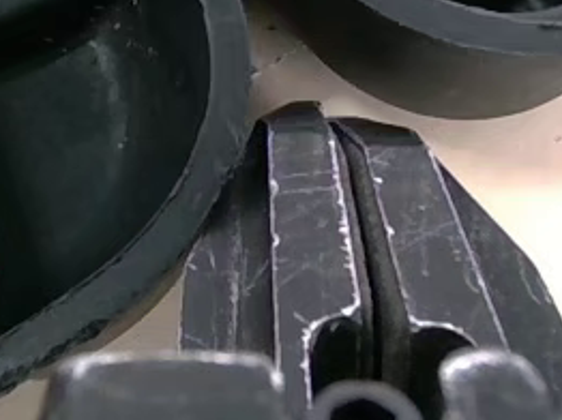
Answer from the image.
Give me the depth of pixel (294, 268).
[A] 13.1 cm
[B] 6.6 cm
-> [B]
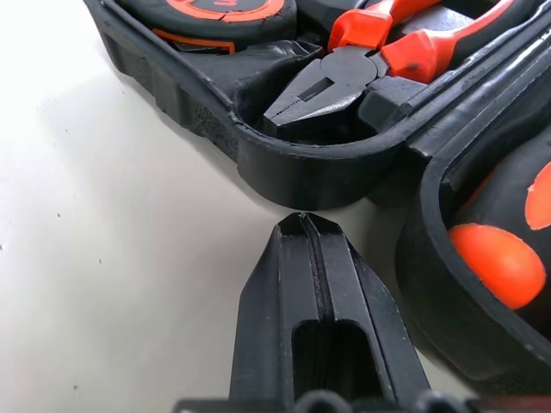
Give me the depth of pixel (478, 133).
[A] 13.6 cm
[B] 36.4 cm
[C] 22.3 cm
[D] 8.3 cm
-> [D]
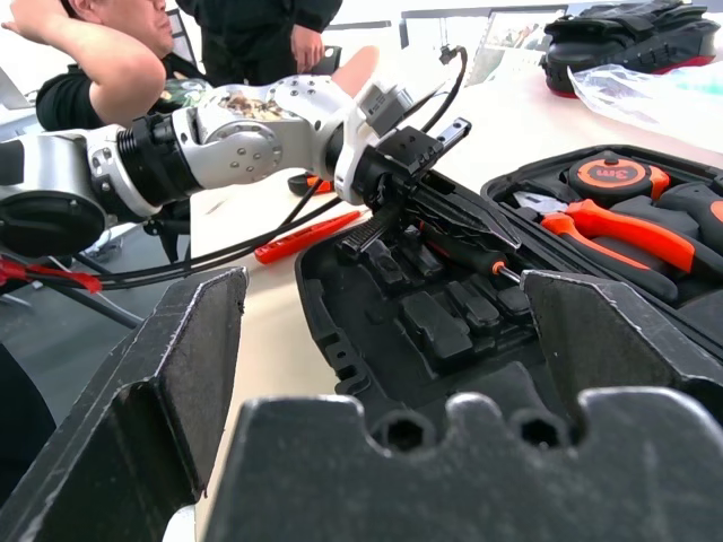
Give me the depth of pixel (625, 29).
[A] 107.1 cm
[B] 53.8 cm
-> [B]
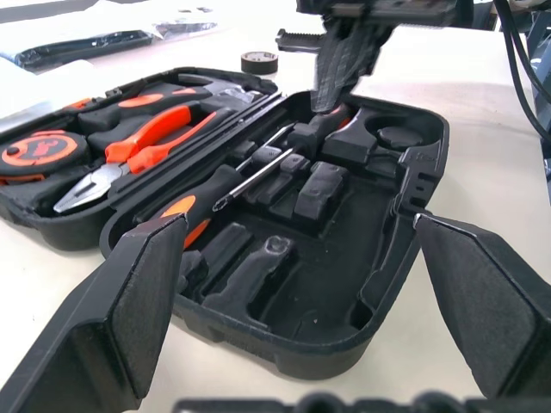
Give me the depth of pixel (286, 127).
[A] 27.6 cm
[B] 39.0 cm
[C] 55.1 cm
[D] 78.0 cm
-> [A]
